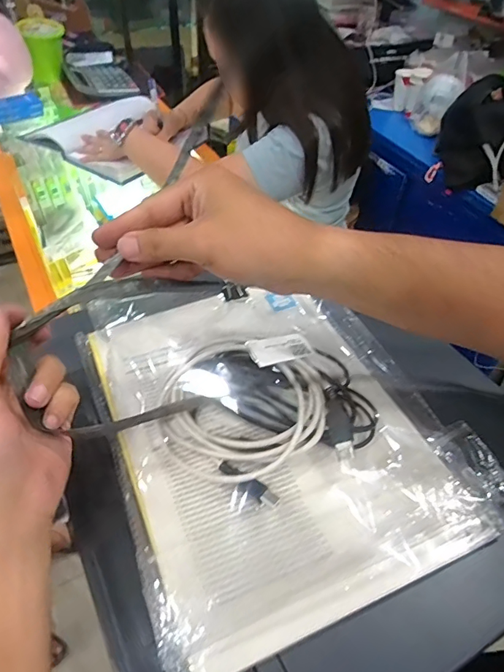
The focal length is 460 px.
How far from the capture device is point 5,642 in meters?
0.245

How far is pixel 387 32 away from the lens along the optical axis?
6.432ft

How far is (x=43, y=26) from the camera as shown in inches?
51.27

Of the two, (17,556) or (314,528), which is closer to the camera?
(17,556)

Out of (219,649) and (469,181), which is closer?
(219,649)

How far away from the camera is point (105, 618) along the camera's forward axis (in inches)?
10.71

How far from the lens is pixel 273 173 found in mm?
847

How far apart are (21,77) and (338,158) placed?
0.917 metres

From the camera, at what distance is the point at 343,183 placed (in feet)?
3.074

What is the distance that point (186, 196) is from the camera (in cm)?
30.4

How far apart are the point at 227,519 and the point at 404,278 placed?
197 mm

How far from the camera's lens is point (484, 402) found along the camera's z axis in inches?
15.04

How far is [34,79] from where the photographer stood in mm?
1321

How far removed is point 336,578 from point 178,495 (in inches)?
4.67

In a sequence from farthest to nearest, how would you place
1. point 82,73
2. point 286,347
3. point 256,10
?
point 82,73 > point 256,10 > point 286,347

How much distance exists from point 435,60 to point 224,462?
1.770 metres

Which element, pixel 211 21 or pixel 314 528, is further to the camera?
pixel 211 21

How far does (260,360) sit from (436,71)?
1.644 metres

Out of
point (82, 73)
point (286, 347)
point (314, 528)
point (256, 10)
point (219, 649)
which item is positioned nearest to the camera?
point (219, 649)

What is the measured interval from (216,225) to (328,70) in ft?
2.135

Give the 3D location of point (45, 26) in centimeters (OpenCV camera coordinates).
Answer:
(-57.2, -85.0, 130.4)

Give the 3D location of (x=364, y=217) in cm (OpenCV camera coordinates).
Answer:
(42.6, -44.6, 179.1)

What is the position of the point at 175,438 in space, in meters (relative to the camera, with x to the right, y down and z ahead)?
(-0.059, 0.080, 0.351)
